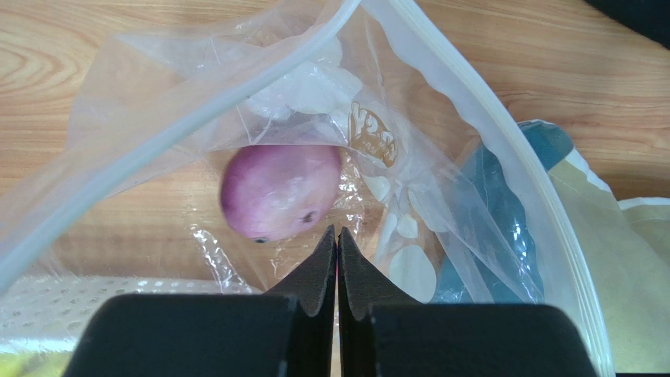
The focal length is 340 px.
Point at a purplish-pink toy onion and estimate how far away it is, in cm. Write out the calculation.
Location: (279, 192)
Endpoints: (220, 193), (337, 193)
Apparent span = 337 - 220 = 117 px
Actual span ≈ 7.5 cm
Depth = focal length · actual span / apparent span = 340 · 7.5 / 117 = 21.8 cm
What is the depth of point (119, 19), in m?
0.20
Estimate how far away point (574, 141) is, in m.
0.28
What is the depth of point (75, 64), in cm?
20.1
